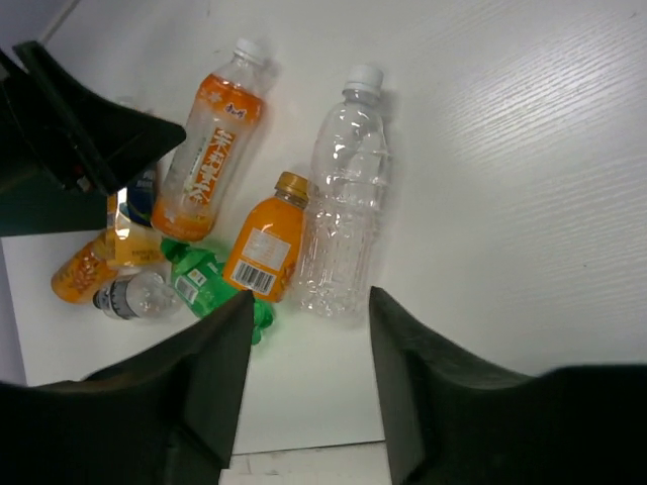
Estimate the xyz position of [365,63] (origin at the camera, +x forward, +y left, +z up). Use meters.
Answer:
(0.367, -0.037, 0.168)

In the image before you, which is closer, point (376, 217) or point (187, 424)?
point (187, 424)

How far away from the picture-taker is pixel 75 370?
641mm

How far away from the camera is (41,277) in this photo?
0.689 meters

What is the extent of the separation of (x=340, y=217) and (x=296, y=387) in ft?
0.628

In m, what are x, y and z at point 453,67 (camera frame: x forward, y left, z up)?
(0.327, -0.106, 0.147)

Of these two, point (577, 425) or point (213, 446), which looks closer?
point (577, 425)

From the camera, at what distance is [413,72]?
34.4cm

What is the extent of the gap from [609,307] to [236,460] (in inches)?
16.12

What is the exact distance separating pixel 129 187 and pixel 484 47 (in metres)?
0.409

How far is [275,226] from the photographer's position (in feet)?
1.173

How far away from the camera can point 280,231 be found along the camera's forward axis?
1.172ft

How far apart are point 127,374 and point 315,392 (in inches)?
13.92

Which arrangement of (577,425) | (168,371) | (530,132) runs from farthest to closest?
(530,132) > (168,371) > (577,425)

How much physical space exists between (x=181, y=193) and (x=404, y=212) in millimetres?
230

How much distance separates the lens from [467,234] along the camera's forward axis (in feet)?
1.065

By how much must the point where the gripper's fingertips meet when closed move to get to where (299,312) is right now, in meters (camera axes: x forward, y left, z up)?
(0.262, 0.021, -0.050)

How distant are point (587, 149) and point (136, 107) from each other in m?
0.529

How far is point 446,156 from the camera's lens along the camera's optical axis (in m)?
0.332

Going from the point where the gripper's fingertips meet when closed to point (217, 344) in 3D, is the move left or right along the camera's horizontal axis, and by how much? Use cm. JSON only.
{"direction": "left", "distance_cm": 2.1}

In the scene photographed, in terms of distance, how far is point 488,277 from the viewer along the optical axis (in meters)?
0.317

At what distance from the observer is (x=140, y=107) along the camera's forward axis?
53.9cm

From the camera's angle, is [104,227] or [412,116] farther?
[104,227]

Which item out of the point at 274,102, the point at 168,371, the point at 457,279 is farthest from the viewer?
the point at 274,102

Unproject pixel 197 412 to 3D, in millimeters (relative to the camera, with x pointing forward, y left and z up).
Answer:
(82, 26, -35)

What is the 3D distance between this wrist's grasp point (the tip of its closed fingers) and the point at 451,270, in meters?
0.213

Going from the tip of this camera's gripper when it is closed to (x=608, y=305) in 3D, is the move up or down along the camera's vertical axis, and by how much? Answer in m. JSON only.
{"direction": "down", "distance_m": 0.023}
